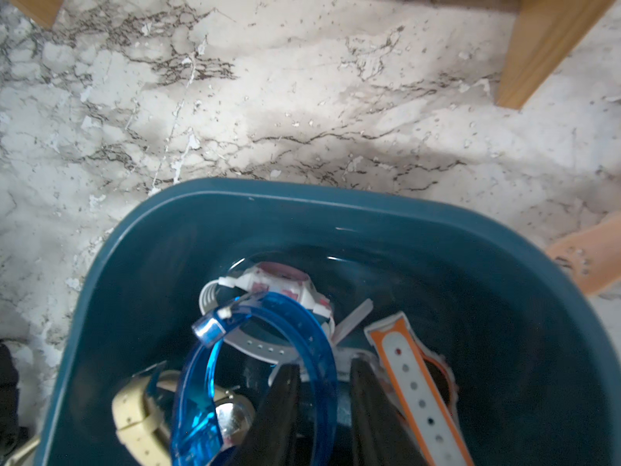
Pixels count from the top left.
Q1. Operator check: the cream strap at x=608, y=251 left or right of TCP? Answer in JSON.
A1. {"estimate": "right"}

Q2. Along the approach direction, how far is the cream strap at x=608, y=251 past the fingertips? [millimetres] Answer in JSON.
A2. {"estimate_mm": 29}

Q3. Before grasping, in my camera's picture, do I need to go up or down to point straight at the cream strap at x=608, y=251? Answer in JSON.
A3. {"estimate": "up"}

